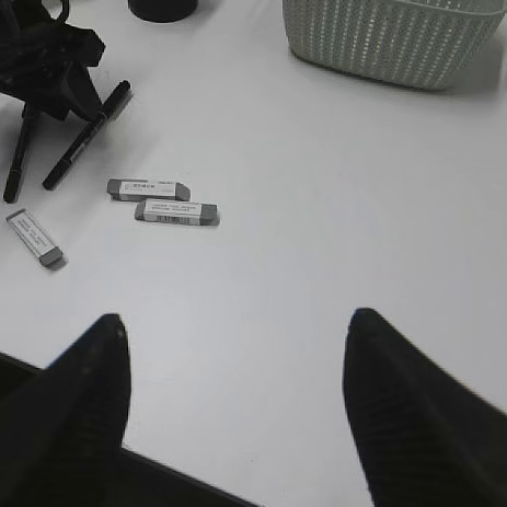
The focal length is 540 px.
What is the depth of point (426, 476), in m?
0.077
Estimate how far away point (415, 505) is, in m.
0.082
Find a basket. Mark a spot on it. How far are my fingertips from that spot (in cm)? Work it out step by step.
Where the fingertips would meet: at (241, 354), depth ≈ 12.1 cm
Basket: at (408, 43), depth ≈ 47.5 cm
Forward = object depth - fingertip depth = 47.5 - 12.1 = 35.4 cm
Right of the fingertips ≈ 14.4 cm
Down from the fingertips ≈ -20.0 cm
Distance = √(forward² + right² + down²) = √(35.4² + 14.4² + (-20.0)²) = 43.1 cm
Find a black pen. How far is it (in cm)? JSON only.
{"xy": [121, 95], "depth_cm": 48.2}
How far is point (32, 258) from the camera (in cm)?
38.8
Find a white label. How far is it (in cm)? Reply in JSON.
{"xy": [36, 240], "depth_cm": 38.4}
